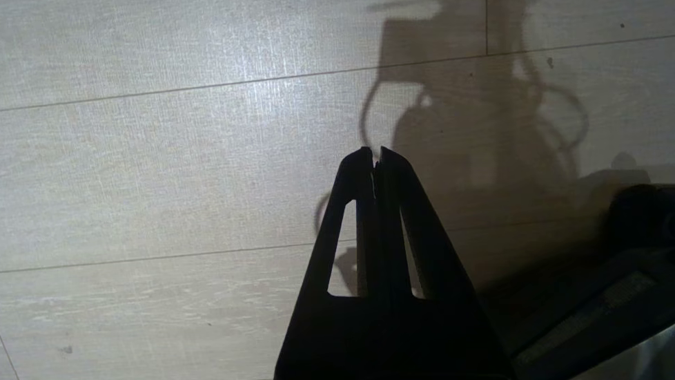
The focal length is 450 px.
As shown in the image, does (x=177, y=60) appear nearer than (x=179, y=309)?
Yes

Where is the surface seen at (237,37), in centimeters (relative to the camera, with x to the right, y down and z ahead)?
(-10.2, -15.6, 45.3)

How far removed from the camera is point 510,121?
0.483 m

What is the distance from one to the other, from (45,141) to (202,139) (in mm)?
177

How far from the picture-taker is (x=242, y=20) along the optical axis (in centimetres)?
44.7

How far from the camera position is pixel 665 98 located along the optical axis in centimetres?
47.2

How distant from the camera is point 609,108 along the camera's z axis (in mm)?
476

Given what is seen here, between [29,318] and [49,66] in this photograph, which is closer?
[49,66]

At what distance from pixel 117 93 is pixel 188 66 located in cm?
8.4

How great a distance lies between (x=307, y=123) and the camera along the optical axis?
484mm

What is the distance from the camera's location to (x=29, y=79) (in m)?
0.469

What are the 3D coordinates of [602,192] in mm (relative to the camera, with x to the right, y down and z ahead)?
(303, 2, 510)

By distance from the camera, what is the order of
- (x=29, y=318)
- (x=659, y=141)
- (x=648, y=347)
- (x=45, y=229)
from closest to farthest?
(x=648, y=347) → (x=659, y=141) → (x=45, y=229) → (x=29, y=318)

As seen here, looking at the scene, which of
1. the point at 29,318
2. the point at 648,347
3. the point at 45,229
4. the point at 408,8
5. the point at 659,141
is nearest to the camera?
the point at 648,347

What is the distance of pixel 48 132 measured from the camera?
1.605 ft

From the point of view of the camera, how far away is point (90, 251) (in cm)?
54.0

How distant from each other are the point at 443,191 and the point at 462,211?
0.034 metres

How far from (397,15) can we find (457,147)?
0.505 feet

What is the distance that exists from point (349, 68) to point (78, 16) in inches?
11.03

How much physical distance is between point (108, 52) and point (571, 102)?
49.0 cm

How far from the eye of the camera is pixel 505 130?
0.486 metres

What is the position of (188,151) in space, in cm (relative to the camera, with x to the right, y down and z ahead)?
(-16.5, -4.3, 49.5)

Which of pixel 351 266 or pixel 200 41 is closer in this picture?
pixel 200 41
